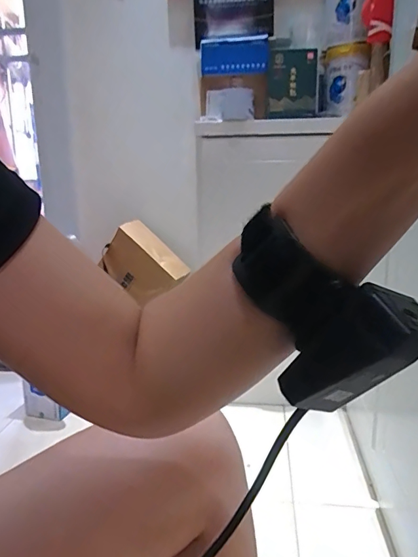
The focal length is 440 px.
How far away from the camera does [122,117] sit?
1.398m

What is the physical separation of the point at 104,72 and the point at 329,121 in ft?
2.393

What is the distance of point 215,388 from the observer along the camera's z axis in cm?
25.0

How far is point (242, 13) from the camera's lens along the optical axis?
48.26 inches

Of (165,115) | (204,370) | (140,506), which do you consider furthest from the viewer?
(165,115)

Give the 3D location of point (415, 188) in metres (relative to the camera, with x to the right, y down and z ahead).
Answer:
(0.088, -0.038, 0.188)

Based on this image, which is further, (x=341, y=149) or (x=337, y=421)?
(x=337, y=421)

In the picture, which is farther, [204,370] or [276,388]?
[276,388]

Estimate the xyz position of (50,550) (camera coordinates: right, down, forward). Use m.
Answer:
(-0.128, 0.220, 0.357)

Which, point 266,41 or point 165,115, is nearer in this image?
point 266,41

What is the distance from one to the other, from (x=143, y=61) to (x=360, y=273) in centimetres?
132.9

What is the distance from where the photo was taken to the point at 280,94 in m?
1.140

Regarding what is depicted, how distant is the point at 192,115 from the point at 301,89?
0.997ft

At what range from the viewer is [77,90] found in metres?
1.424

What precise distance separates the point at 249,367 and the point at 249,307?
0.143 ft

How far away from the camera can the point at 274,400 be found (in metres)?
1.347

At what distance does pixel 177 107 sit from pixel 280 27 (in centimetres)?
35.0

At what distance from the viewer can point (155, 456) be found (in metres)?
0.393

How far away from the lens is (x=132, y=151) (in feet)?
4.701

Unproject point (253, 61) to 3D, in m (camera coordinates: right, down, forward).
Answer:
(0.119, -0.583, 1.187)

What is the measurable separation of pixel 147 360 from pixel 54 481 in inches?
8.26

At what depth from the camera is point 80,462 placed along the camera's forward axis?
0.393 m

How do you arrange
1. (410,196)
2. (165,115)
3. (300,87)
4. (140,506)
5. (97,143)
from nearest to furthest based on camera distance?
1. (410,196)
2. (140,506)
3. (300,87)
4. (165,115)
5. (97,143)
